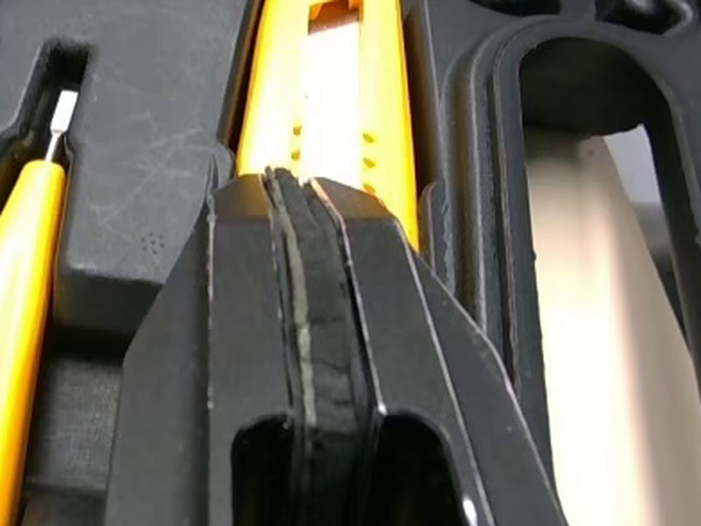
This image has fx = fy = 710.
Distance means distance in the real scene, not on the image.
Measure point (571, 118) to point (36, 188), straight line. Approximately 10.1 cm.
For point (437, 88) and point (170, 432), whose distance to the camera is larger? Farther: point (437, 88)
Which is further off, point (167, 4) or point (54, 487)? Looks like point (167, 4).
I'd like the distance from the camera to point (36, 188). It's 9.9 cm away.
